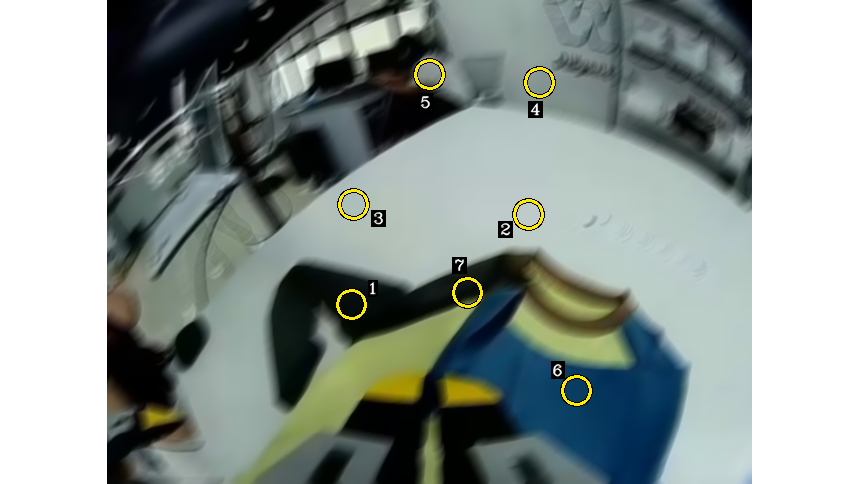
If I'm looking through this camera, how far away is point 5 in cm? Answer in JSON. {"value_cm": 152.1}
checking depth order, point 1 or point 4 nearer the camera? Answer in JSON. {"value": "point 1"}
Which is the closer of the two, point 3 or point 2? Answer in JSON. {"value": "point 2"}
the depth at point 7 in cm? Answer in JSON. {"value_cm": 24.7}
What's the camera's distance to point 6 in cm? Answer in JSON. {"value_cm": 15.9}
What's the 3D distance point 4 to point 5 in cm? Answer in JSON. {"value_cm": 112.6}
